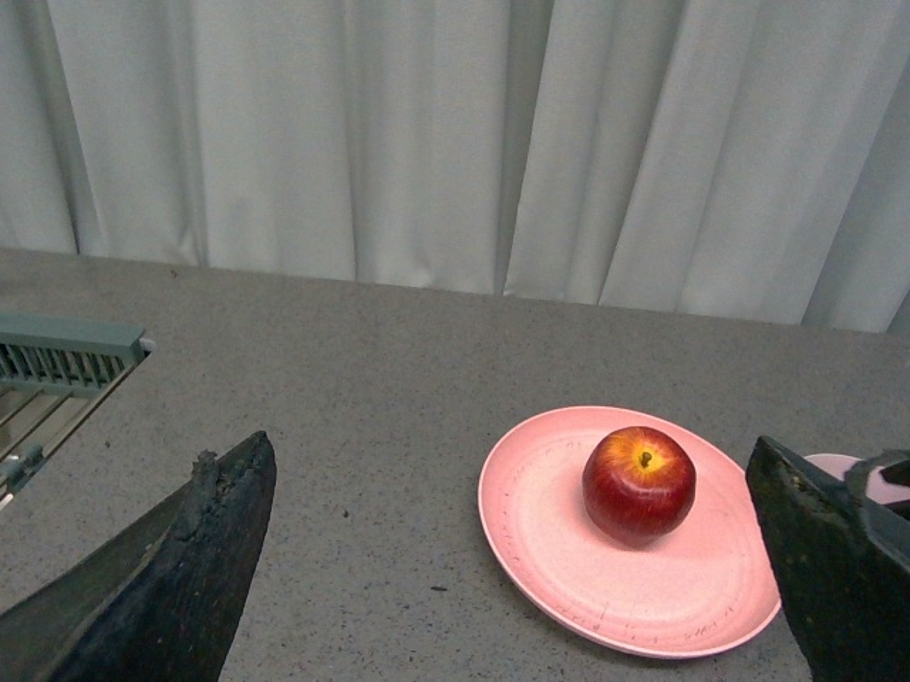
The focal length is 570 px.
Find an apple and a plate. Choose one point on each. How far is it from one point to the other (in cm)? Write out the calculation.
Apple: at (640, 475), depth ≈ 39.1 cm
Plate: at (693, 596), depth ≈ 39.1 cm
Difference across the image ≈ 9.2 cm
Depth difference = 39.1 - 39.1 = 0.0 cm
Distance = sqrt(difference across the image^2 + depth difference^2) = sqrt(9.2^2 + 0.0^2) = 9.2 cm
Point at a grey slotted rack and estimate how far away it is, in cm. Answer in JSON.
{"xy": [61, 363], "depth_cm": 64.8}
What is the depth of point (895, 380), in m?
0.649
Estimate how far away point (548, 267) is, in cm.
72.0
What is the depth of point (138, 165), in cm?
70.9
